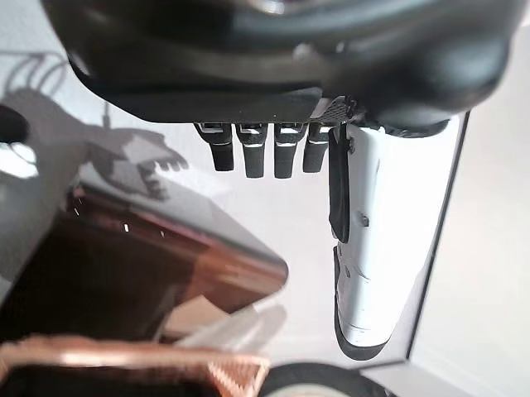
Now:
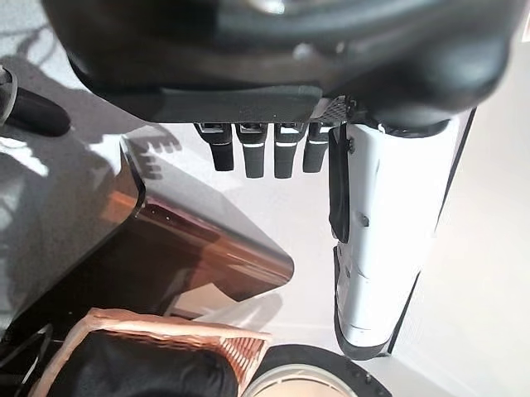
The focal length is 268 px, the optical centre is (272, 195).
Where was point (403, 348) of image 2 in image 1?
[420, 352]
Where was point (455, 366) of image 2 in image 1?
[477, 369]
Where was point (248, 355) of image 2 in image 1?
[242, 383]
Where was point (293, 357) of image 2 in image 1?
[301, 377]
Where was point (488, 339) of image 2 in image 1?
[510, 337]
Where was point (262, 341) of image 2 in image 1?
[257, 366]
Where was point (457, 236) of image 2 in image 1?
[467, 228]
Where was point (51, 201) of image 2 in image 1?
[9, 217]
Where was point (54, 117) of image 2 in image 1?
[5, 121]
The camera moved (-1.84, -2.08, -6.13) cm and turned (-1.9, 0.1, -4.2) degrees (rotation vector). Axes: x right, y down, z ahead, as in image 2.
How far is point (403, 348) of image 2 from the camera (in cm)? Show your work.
Same point in image 1: (420, 352)
Lens distortion: small
Corrected for the turn = (420, 352) rotated by (1.9, -0.1, 4.2) degrees = (405, 350)
Parallax in x = 405 - 403 = 2 px, too small to triangulate
Depth by eye ≈ 148.6 cm
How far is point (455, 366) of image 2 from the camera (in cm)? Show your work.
Same point in image 1: (477, 369)
Lens distortion: small
Corrected for the turn = (477, 369) rotated by (1.9, -0.1, 4.2) degrees = (459, 370)
Parallax in x = 459 - 455 = 4 px, too small to triangulate
Depth by eye ≈ 130.7 cm
